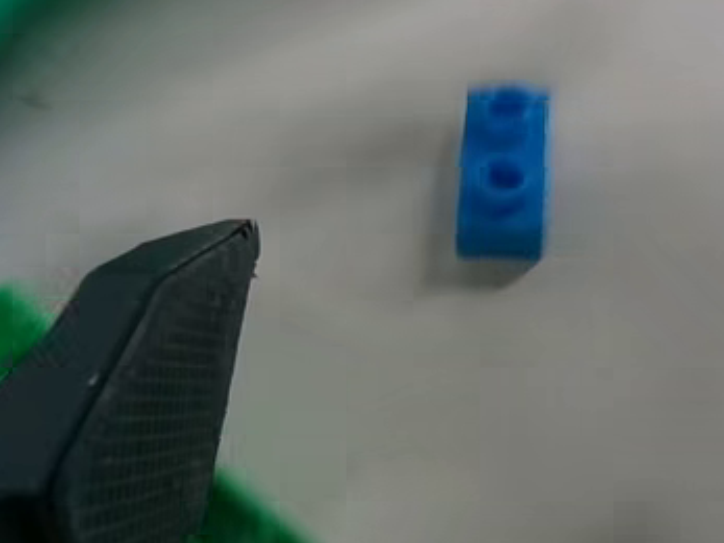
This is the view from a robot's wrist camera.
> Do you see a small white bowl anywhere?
No
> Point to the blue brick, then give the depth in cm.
(505, 170), 15 cm
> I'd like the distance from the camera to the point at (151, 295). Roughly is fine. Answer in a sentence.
The camera sees the point at (151, 295) at a depth of 8 cm.
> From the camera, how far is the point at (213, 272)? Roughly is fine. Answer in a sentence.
From the lens, the point at (213, 272) is about 9 cm away.
